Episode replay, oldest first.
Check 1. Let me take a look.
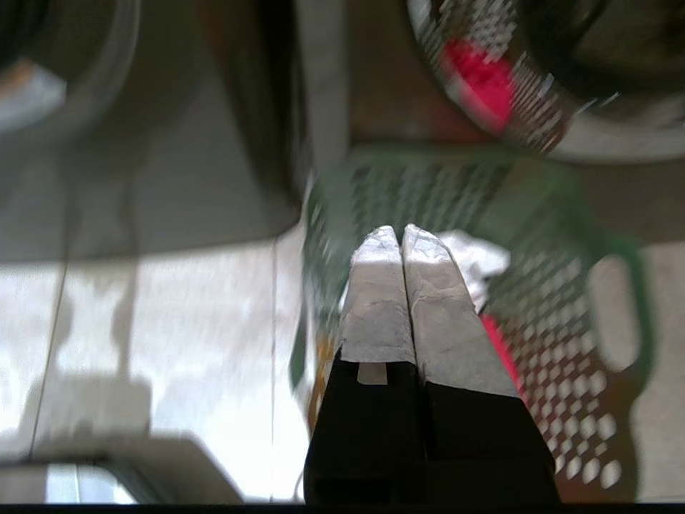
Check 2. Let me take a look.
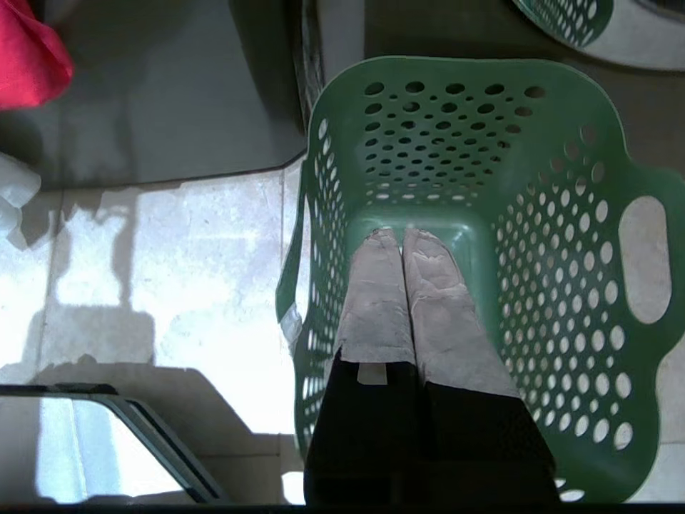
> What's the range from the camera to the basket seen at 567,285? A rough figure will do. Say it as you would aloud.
forty-six centimetres
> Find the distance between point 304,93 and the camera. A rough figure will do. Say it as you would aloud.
fifty-nine centimetres
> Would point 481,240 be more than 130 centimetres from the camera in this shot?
no
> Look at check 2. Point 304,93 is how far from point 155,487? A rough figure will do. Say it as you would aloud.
forty-six centimetres
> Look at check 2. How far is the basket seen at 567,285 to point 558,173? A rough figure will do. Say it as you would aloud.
twelve centimetres
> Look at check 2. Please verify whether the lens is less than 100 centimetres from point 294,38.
yes
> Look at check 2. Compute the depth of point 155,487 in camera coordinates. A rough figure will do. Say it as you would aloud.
thirty-nine centimetres
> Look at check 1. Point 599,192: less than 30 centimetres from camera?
no
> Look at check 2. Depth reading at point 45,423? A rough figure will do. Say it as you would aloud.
forty centimetres
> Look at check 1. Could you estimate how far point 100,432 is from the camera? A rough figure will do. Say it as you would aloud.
sixty-seven centimetres
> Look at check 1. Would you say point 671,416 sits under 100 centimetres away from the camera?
yes
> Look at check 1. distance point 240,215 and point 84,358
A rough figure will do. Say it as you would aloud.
thirty-three centimetres
